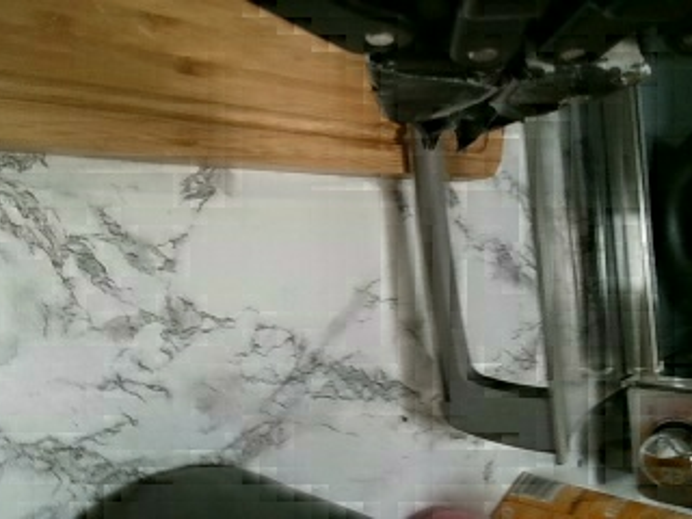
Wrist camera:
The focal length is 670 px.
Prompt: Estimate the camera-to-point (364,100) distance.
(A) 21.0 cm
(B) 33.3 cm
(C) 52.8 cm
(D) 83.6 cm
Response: (B)

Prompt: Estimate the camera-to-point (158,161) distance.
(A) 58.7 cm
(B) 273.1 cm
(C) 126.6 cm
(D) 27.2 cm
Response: (D)

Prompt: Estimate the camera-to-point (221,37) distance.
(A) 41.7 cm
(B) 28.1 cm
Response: (B)

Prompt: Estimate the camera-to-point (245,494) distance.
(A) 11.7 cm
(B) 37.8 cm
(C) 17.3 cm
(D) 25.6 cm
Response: (D)

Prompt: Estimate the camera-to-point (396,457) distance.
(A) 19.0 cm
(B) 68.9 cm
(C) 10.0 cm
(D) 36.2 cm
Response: (D)

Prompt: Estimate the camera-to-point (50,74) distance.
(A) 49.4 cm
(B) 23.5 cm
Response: (B)

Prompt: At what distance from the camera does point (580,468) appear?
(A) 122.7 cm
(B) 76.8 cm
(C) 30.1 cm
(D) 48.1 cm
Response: (D)

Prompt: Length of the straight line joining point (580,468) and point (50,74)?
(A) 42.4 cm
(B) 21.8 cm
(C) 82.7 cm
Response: (A)

